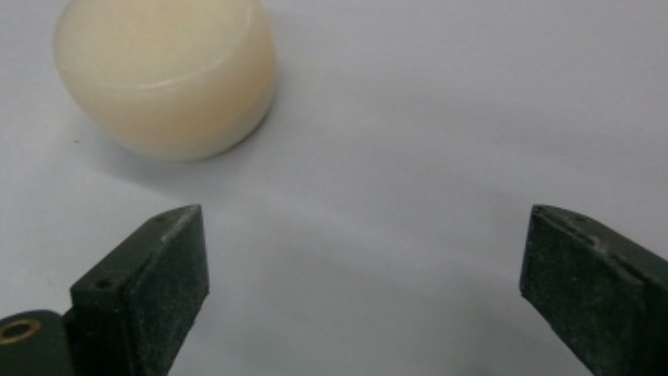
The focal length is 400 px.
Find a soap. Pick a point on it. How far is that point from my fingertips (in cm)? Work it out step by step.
Where the fingertips would meet: pixel (364, 228), depth ≈ 11.2 cm
Soap: pixel (165, 63), depth ≈ 11.1 cm
Ahead = object depth - fingertip depth = 11.1 - 11.2 = -0.1 cm
Right of the fingertips ≈ -5.5 cm
Down from the fingertips ≈ -4.6 cm
Distance = √(ahead² + right² + down²) = √((-0.1)² + (-5.5)² + (-4.6)²) = 7.2 cm
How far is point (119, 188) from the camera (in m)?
0.134
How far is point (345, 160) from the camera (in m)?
0.134
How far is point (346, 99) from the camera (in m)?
0.144
